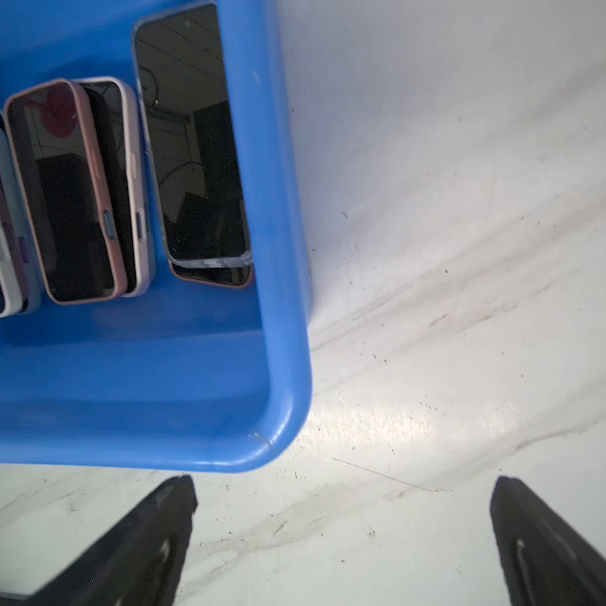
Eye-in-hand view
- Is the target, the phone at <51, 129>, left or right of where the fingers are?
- Left
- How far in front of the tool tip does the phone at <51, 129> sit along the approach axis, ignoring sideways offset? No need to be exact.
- 21 centimetres
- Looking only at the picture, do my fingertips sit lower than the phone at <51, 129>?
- Yes
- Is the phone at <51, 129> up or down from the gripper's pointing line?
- Up
